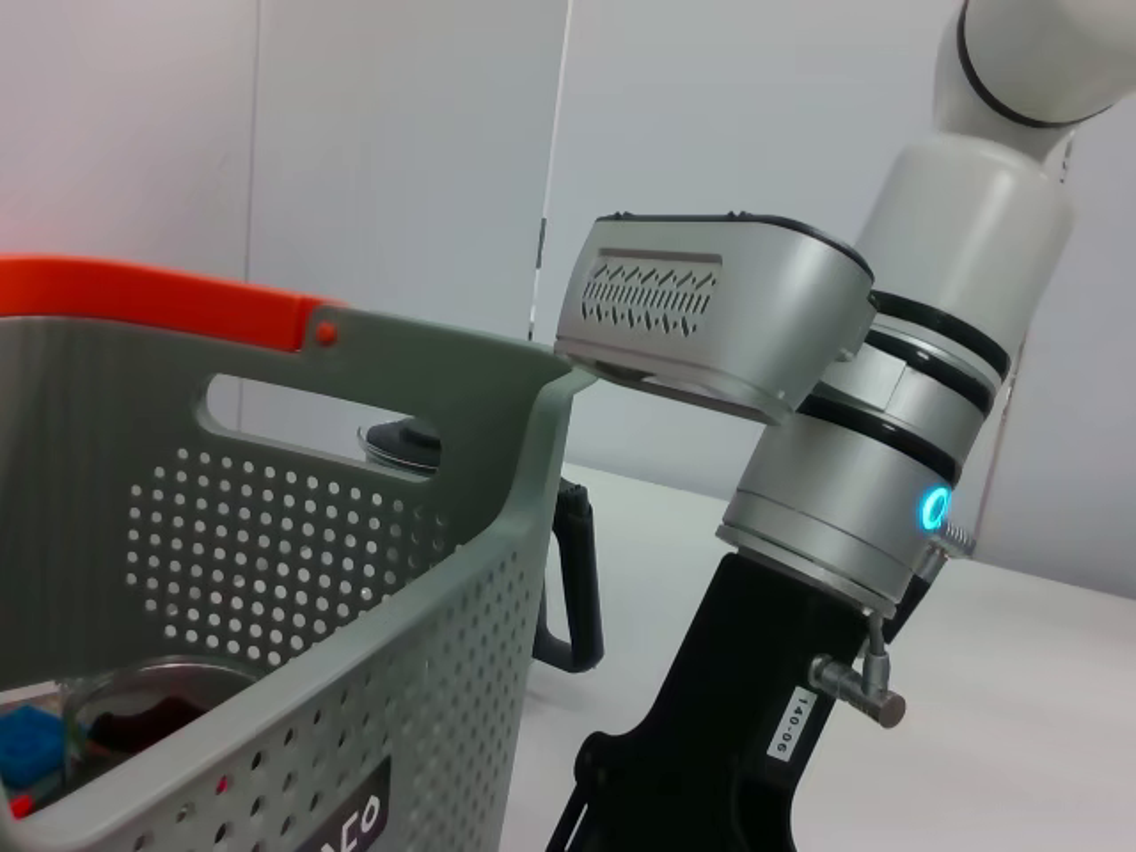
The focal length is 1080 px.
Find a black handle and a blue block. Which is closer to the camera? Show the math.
Black handle: at (577, 655), depth ≈ 52.4 cm
Blue block: at (29, 732), depth ≈ 43.5 cm
Depths: 43.5 < 52.4
Closer to the camera: blue block
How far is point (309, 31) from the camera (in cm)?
59.2
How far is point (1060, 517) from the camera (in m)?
0.828
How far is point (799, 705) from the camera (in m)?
0.292
